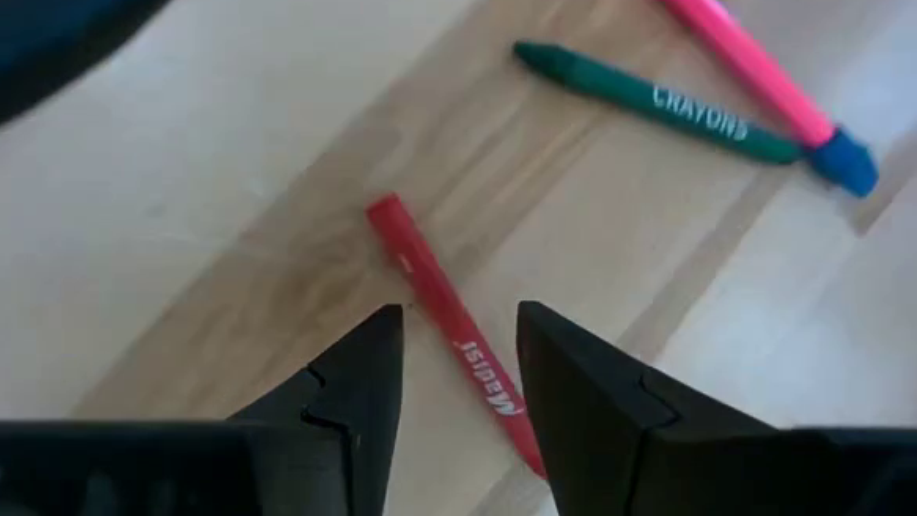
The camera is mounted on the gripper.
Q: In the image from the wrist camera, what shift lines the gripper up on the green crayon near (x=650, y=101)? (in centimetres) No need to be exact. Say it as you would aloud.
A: five centimetres right, four centimetres up
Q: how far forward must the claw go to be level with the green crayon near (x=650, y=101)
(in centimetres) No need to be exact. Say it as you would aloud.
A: four centimetres
